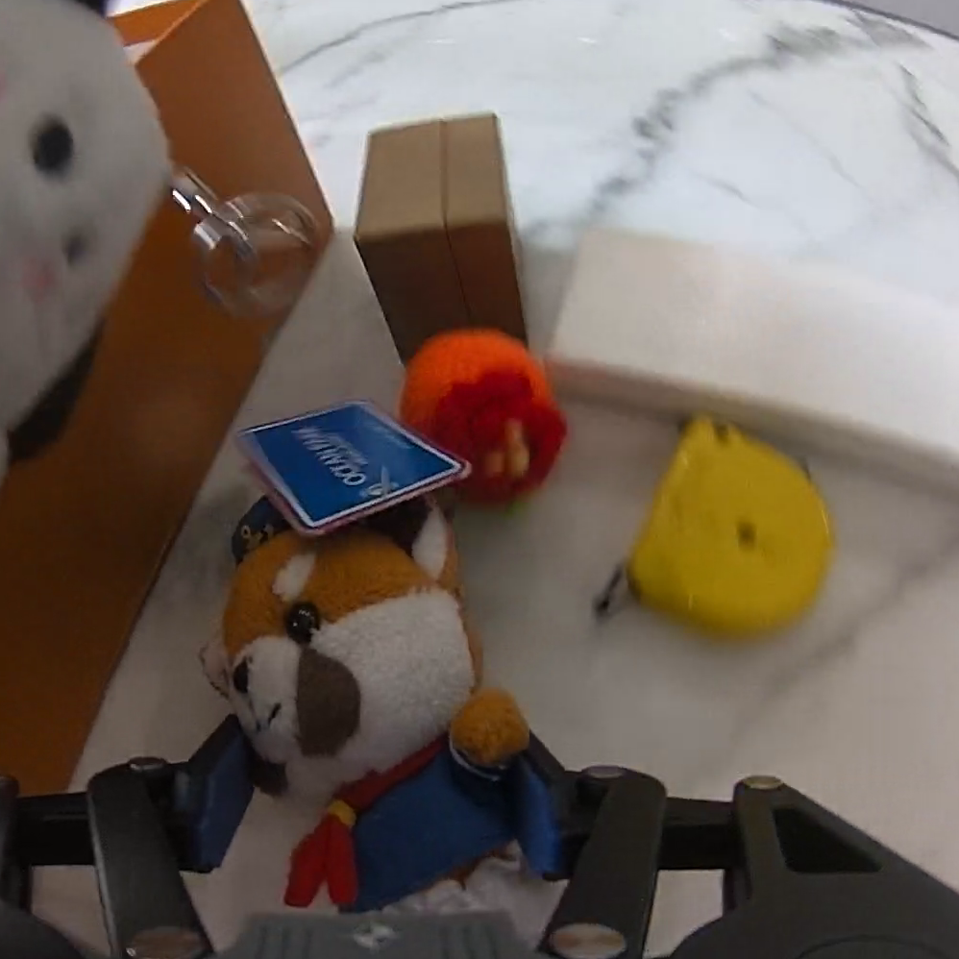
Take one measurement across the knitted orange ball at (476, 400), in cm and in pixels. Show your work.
Actual span ≈ 4.9 cm
Edge pixels: (431, 338), (539, 486)
Apparent span = √((539 − 431)² + (486 − 338)²) = 183 px
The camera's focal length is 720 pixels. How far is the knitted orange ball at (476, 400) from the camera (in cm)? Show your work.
Distance from the camera = focal length × actual span ÷ apparent span = 720 × 4.9 ÷ 183 = 19.3 cm
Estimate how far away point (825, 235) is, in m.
0.215
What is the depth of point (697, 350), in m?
0.177
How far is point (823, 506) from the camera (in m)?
0.164
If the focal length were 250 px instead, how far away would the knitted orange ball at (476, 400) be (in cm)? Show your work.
Distance from the camera = focal length × actual span ÷ apparent span = 250 × 4.9 ÷ 183 = 6.7 cm
